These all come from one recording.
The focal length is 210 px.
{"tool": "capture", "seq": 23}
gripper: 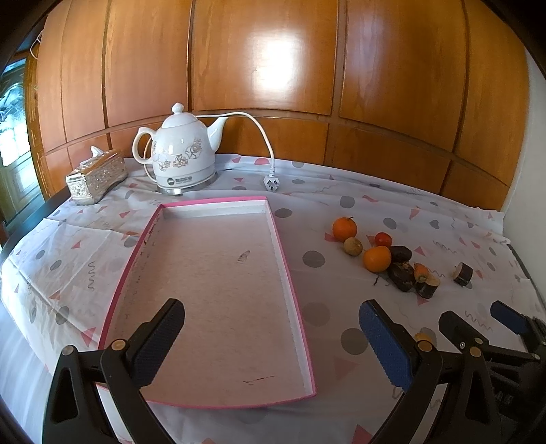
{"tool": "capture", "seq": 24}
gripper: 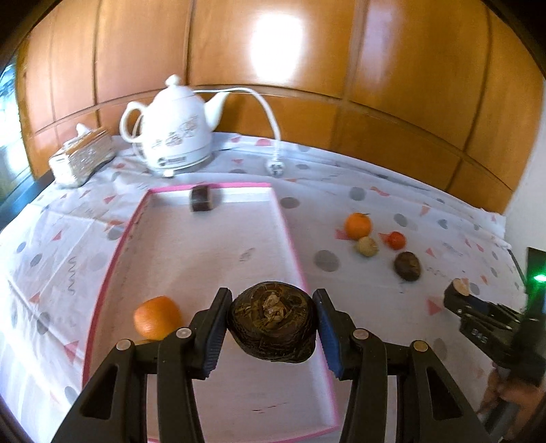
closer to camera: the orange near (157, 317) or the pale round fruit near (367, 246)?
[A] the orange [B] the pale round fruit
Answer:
[A] the orange
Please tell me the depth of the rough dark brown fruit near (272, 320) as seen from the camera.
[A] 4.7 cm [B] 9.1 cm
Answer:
[B] 9.1 cm
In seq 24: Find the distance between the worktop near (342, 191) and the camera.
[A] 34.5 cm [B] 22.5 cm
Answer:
[A] 34.5 cm
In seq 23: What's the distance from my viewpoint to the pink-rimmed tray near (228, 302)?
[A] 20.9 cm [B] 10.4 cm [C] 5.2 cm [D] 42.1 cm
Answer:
[A] 20.9 cm
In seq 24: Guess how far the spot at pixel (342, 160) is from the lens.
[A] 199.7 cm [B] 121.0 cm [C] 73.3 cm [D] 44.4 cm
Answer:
[D] 44.4 cm
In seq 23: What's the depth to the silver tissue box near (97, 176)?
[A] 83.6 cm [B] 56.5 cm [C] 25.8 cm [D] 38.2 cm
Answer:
[D] 38.2 cm
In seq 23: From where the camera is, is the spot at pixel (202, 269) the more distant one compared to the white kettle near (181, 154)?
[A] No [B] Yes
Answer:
[A] No
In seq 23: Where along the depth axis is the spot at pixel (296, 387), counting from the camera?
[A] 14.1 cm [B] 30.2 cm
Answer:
[A] 14.1 cm
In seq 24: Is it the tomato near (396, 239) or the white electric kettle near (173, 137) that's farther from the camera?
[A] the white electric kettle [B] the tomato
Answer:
[A] the white electric kettle
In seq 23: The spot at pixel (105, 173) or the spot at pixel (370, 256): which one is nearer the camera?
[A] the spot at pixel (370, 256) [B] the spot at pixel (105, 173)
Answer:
[A] the spot at pixel (370, 256)
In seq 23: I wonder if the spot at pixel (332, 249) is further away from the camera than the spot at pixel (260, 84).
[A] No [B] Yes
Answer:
[A] No
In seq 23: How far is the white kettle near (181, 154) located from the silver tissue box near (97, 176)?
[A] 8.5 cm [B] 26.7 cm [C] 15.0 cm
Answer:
[B] 26.7 cm
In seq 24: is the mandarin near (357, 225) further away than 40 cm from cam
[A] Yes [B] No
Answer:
[B] No
